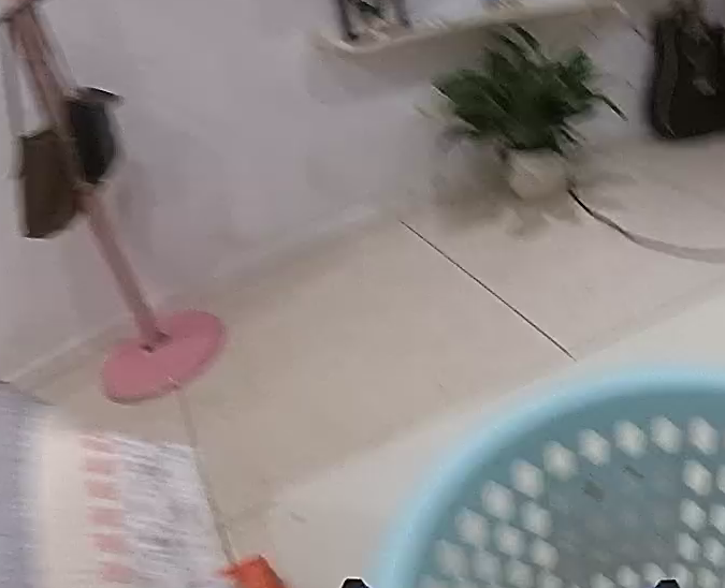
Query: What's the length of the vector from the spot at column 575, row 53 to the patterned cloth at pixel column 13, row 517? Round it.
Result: ~7 feet
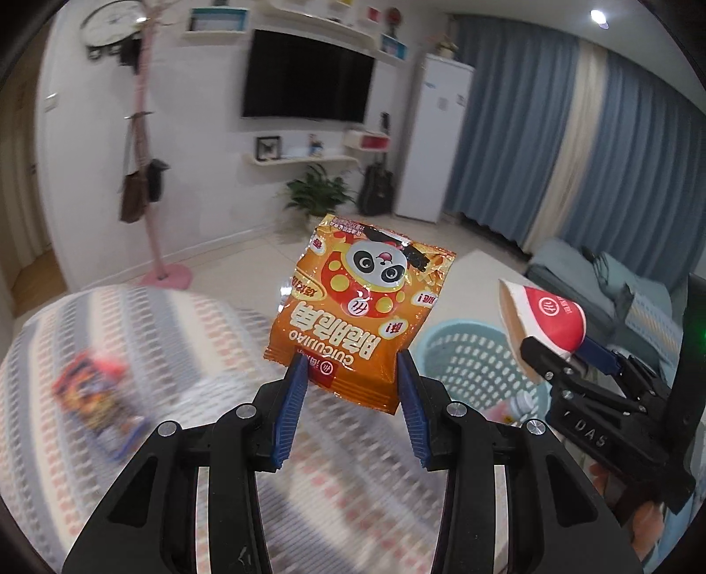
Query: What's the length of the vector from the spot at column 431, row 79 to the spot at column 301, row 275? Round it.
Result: ~9 feet
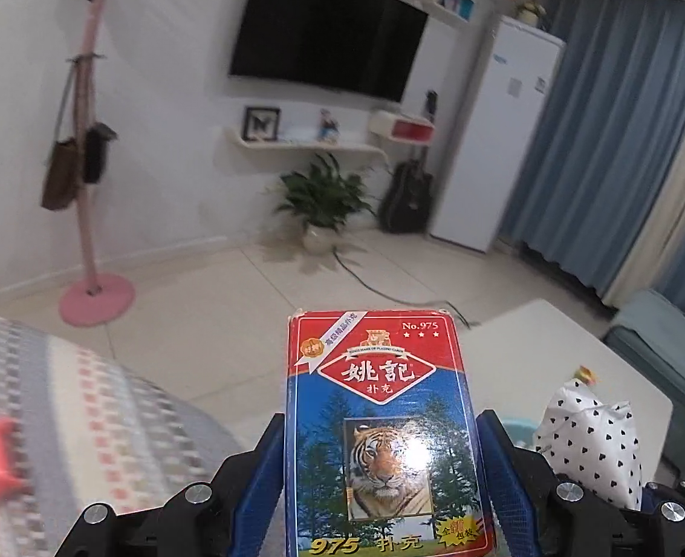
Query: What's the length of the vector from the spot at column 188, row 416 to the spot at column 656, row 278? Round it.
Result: ~9 feet
